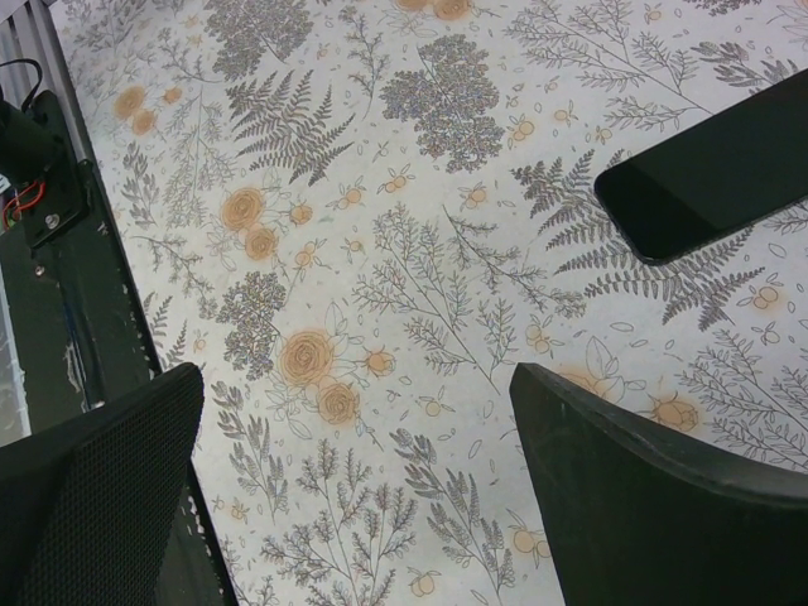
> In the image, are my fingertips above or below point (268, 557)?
above
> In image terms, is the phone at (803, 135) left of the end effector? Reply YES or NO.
NO
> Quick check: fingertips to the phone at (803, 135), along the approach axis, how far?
about 7.6 inches
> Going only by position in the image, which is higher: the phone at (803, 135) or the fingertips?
the phone at (803, 135)
